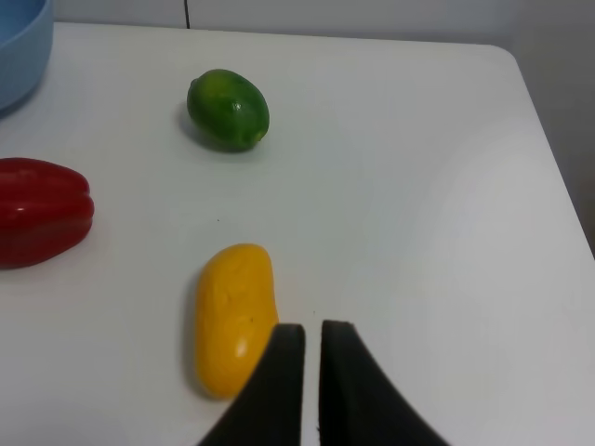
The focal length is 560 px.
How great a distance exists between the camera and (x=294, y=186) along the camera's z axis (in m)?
0.524

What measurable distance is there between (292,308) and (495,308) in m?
0.161

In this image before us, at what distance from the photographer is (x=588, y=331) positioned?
440 mm

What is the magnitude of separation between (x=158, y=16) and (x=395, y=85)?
0.963ft

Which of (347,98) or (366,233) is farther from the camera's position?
(347,98)

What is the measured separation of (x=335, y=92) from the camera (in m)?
0.620

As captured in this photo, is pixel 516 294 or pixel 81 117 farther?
pixel 81 117

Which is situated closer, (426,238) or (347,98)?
(426,238)

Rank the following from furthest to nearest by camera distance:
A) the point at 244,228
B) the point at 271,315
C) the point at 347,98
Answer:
1. the point at 347,98
2. the point at 244,228
3. the point at 271,315

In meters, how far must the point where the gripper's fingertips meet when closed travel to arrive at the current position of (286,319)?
0.315

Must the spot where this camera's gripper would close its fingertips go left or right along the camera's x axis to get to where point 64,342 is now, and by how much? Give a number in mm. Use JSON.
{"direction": "left", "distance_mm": 172}

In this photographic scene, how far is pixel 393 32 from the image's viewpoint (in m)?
0.696

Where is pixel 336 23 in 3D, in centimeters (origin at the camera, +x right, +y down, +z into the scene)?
(5.0, -24.7, 68.5)

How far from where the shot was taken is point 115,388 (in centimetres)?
39.0

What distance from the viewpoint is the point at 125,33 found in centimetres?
67.0

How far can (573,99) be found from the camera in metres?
0.790

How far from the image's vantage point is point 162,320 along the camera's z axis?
0.426 m

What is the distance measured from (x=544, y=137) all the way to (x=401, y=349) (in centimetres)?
31.0

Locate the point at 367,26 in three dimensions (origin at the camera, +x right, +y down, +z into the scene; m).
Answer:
(0.088, -0.244, 0.688)

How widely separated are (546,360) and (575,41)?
473mm

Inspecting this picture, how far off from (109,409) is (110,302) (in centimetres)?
8.5

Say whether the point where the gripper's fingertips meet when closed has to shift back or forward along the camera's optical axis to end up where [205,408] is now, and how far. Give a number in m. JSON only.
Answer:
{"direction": "forward", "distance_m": 0.264}

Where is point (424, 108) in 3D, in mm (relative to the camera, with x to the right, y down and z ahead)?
(140, -128, 610)

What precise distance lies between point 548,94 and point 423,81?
0.808 ft

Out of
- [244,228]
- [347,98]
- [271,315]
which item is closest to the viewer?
[271,315]

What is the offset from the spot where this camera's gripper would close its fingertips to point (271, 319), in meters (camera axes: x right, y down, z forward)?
(-0.021, 0.034, 0.269)

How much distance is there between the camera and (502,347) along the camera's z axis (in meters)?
0.427
